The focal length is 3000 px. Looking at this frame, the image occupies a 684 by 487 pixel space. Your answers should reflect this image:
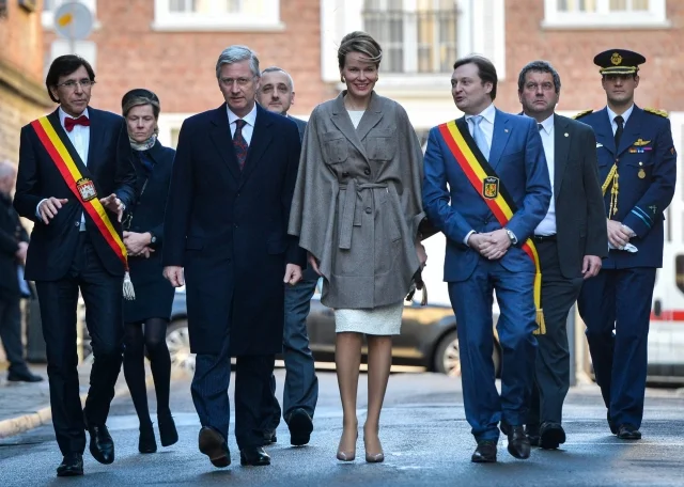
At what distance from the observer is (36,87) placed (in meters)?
36.3

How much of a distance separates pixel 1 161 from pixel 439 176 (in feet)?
43.8

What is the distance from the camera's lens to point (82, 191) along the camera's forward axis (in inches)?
583

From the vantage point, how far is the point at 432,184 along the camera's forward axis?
576 inches

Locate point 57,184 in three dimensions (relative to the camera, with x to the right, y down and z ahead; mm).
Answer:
(-1411, -294, 14851)

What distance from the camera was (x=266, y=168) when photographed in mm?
14506

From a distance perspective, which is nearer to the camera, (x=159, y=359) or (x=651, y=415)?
(x=159, y=359)

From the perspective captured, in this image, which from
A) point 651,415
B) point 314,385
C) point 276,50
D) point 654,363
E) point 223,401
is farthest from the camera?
point 276,50

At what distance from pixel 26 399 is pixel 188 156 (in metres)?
9.78

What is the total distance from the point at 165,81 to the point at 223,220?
99.8 feet

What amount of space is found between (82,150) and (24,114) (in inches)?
808

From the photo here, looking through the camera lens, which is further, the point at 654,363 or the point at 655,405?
the point at 654,363

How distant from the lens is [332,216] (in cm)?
1434

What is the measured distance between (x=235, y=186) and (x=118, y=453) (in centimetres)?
287

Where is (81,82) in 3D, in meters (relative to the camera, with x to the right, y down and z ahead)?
(-1.30, -0.81, 15.03)

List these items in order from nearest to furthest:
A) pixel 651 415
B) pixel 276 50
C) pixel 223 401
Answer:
pixel 223 401 < pixel 651 415 < pixel 276 50

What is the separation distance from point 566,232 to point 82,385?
11.1 meters

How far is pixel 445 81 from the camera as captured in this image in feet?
146

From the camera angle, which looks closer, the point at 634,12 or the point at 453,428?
the point at 453,428

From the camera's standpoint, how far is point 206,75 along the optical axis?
146ft

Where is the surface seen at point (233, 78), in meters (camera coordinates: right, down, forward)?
(-0.52, -0.80, 14.49)

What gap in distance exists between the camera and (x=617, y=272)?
17.1 m

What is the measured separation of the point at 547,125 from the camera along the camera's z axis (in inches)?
632
